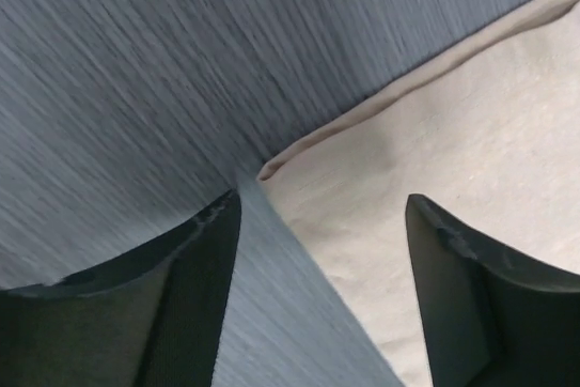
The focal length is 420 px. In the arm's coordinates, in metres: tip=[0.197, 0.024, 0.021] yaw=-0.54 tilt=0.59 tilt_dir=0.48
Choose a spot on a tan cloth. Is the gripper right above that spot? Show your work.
Tan cloth: pixel (544, 139)
Going straight down, the gripper lands at: (316, 189)
Offset right in the image: about 0.106 m
Offset up in the image: about 0.009 m
Image right, in the arm's axes = (cos(yaw), sin(yaw)) = (cos(-0.54), sin(-0.54)) = (0.858, -0.514)
Image up, in the arm's axes = (-sin(yaw), cos(yaw)) = (0.514, 0.858)
Move = offset right * image right + offset up * image up = 0.106 * (0.858, -0.514) + 0.009 * (0.514, 0.858) = (0.096, -0.047) m
Target = tip + move = (0.197, 0.024) + (0.096, -0.047) = (0.293, -0.023) m
Length of the move = sqrt(0.096^2 + (-0.047)^2) = 0.107 m
Lined up (within 0.02 m)? 0.107 >= 0.02, so no
